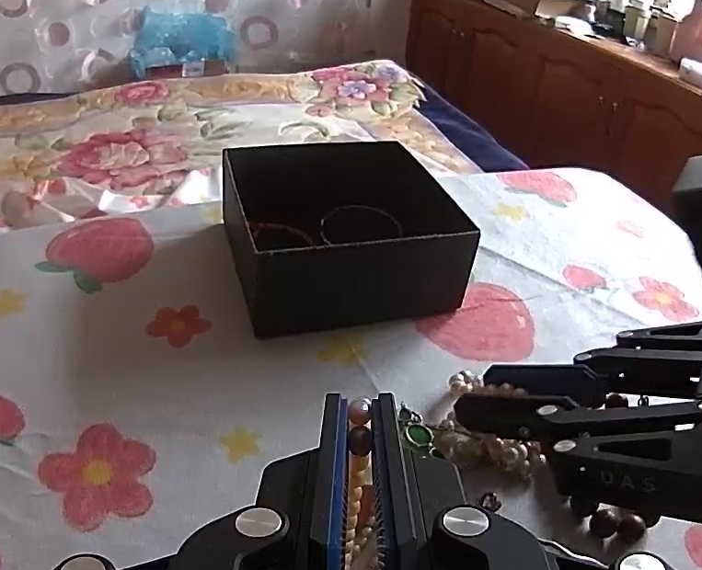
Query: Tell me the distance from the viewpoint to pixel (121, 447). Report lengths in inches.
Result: About 9.3in
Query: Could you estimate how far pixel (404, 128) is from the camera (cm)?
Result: About 130.6cm
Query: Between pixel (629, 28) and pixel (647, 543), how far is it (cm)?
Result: About 190.6cm
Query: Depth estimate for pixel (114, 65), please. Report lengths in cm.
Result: About 187.4cm
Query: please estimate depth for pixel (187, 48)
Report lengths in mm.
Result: About 1848mm
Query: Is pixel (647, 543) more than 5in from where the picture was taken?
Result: Yes
